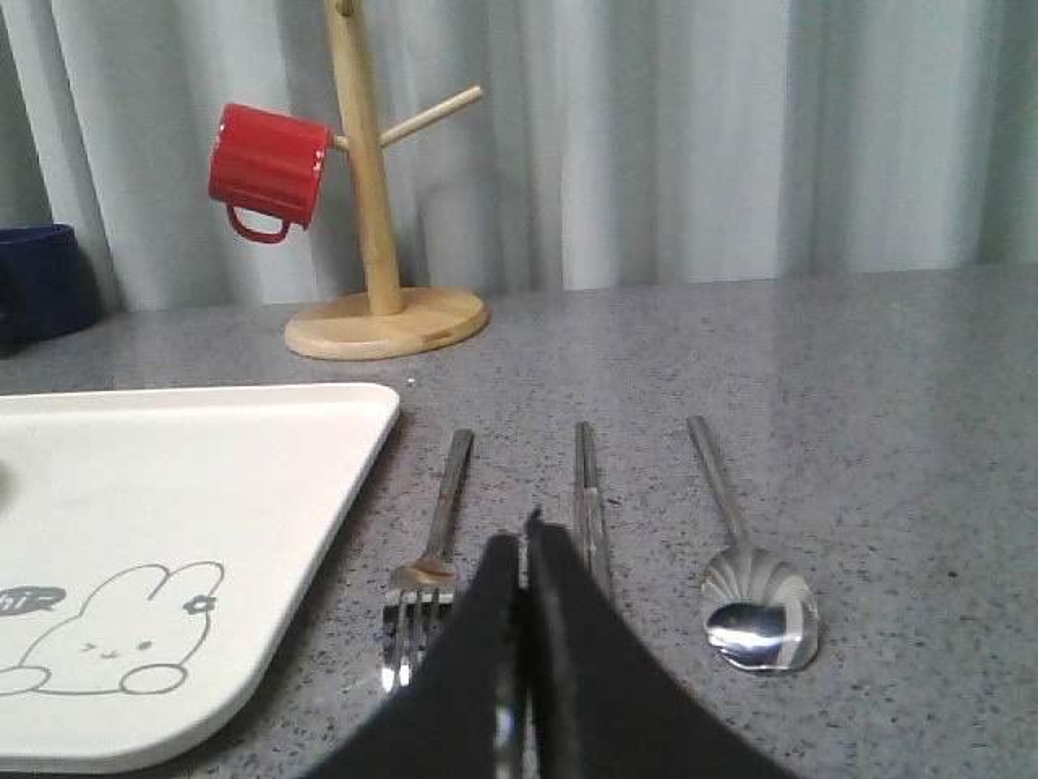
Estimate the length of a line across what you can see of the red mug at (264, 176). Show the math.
Actual size ~ 6.6 cm
Edge pixels: (211, 163), (317, 189)
Apparent size = sqrt((317 - 211)**2 + (189 - 163)**2) = 109 px
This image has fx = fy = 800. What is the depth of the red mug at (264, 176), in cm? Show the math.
Depth = focal length * actual size / apparent size = 800 * 6.6 / 109 = 48.4 cm
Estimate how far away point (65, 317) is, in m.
0.642
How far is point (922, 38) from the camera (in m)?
0.590
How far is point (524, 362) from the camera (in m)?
0.511
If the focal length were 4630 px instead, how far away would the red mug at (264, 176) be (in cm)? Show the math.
Depth = focal length * actual size / apparent size = 4630 * 6.6 / 109 = 280.3 cm
